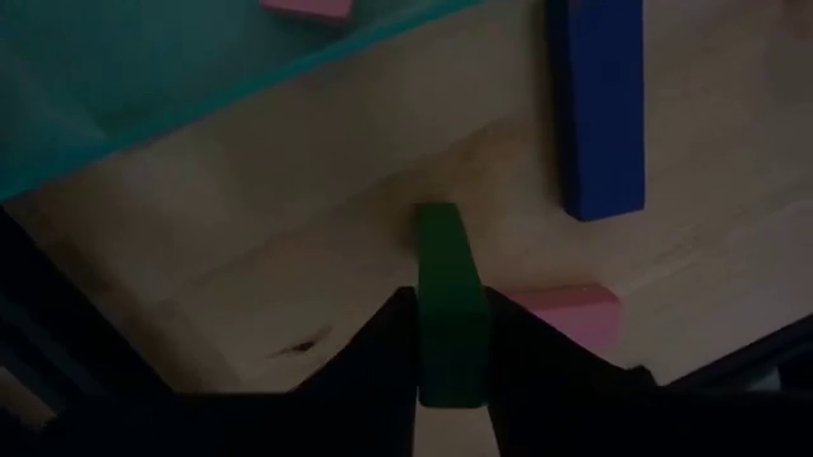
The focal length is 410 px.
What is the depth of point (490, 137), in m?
0.143
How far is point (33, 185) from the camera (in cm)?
12.9
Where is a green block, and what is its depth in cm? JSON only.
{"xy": [446, 297], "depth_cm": 8.7}
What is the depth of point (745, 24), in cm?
14.0
